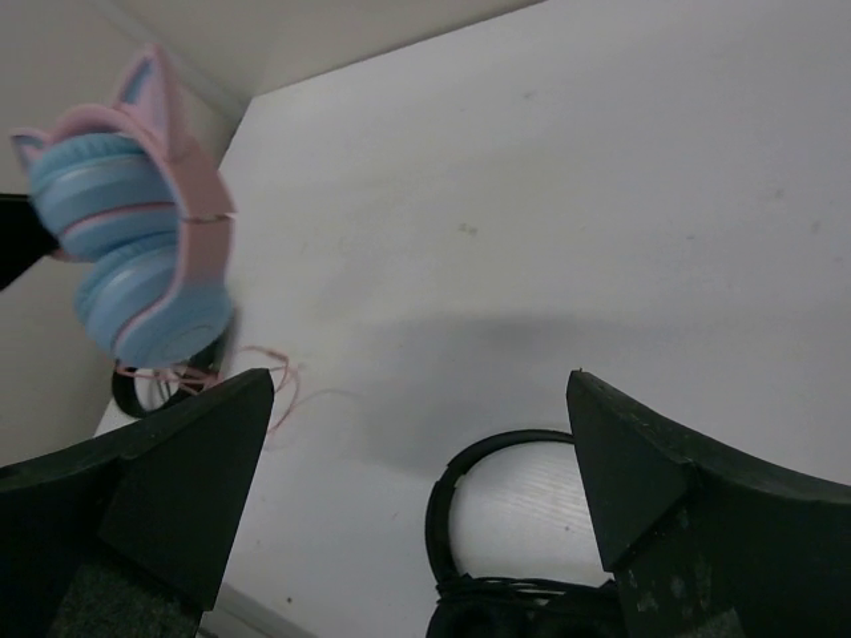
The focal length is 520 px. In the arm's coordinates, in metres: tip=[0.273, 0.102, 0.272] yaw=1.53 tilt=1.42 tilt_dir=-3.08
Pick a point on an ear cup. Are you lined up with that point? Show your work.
Ear cup: at (101, 196)
Spot straight below the gripper: (638, 512)
Gap right in the image ≈ -0.179 m
Gap up in the image ≈ 0.130 m
Image right, in the arm's axes = (cos(yaw), sin(yaw)) = (cos(1.53), sin(1.53)) = (0.041, 0.999)
Image up, in the arm's axes = (-sin(yaw), cos(yaw)) = (-0.999, 0.041)
Move = gap right × image right + gap up × image up = -0.179 × (0.041, 0.999) + 0.130 × (-0.999, 0.041) = (-0.137, -0.173) m
Target = tip + move = (0.273, 0.102) + (-0.137, -0.173) = (0.136, -0.071) m
Distance to move = √((-0.137)² + (-0.173)²) = 0.221 m
Lined up (within 0.02 m)? 0.221 ≥ 0.02, so no
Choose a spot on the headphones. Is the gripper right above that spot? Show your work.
Headphones: at (130, 198)
Spot straight below the gripper: (638, 512)
Gap right in the image ≈ -0.173 m
Gap up in the image ≈ 0.133 m
Image right, in the arm's axes = (cos(yaw), sin(yaw)) = (cos(1.53), sin(1.53)) = (0.041, 0.999)
Image up, in the arm's axes = (-sin(yaw), cos(yaw)) = (-0.999, 0.041)
Move = gap right × image right + gap up × image up = -0.173 × (0.041, 0.999) + 0.133 × (-0.999, 0.041) = (-0.140, -0.167) m
Target = tip + move = (0.273, 0.102) + (-0.140, -0.167) = (0.133, -0.065) m
Distance to move = √((-0.140)² + (-0.167)²) = 0.218 m
Lined up (within 0.02 m)? 0.218 ≥ 0.02, so no
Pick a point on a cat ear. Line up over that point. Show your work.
Cat ear: at (149, 89)
Spot straight below the gripper: (638, 512)
Gap right in the image ≈ -0.124 m
Gap up in the image ≈ 0.157 m
Image right, in the arm's axes = (cos(yaw), sin(yaw)) = (cos(1.53), sin(1.53)) = (0.041, 0.999)
Image up, in the arm's axes = (-sin(yaw), cos(yaw)) = (-0.999, 0.041)
Move = gap right × image right + gap up × image up = -0.124 × (0.041, 0.999) + 0.157 × (-0.999, 0.041) = (-0.162, -0.117) m
Target = tip + move = (0.273, 0.102) + (-0.162, -0.117) = (0.111, -0.015) m
Distance to move = √((-0.162)² + (-0.117)²) = 0.200 m
Lined up before the move (within 0.02 m)? 0.200 ≥ 0.02, so no
